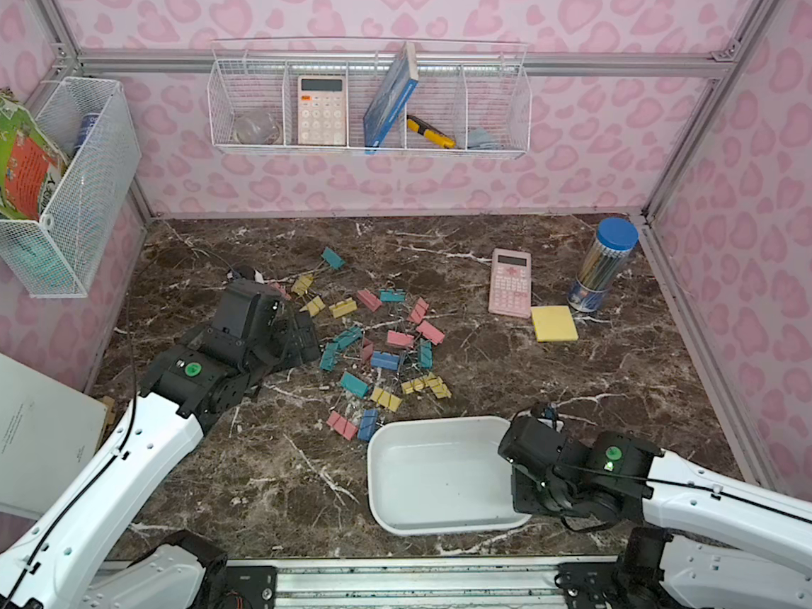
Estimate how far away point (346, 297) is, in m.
1.082
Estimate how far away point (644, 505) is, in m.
0.527
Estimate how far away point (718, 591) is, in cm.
57.4
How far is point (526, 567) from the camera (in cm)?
78.0
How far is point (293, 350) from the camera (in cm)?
68.6
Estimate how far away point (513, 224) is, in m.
1.215
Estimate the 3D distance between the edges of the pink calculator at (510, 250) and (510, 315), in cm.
16.3
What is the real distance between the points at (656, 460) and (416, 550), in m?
0.400
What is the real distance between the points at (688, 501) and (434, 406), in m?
0.469
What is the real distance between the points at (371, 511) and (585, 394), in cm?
44.1
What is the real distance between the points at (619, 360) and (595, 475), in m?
0.488
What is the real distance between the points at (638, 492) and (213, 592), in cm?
51.4
